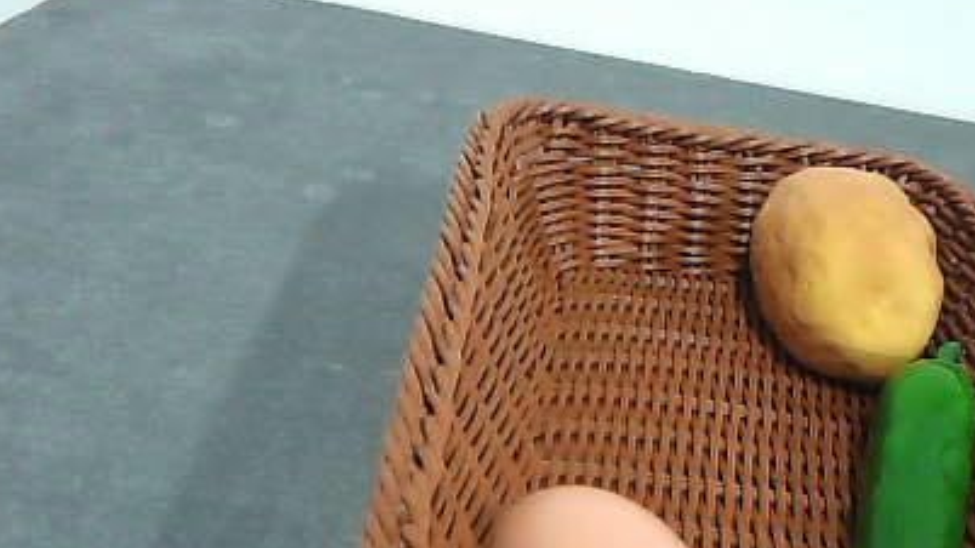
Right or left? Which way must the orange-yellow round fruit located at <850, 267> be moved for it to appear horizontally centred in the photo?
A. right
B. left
B

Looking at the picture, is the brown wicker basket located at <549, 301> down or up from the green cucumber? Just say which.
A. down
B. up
B

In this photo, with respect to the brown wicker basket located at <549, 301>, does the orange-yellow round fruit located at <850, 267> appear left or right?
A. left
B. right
B

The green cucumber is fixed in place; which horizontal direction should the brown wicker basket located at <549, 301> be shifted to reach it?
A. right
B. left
A

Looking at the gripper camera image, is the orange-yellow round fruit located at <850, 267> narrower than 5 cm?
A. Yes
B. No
B

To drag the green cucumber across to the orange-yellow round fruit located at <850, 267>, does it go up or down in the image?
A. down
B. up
B

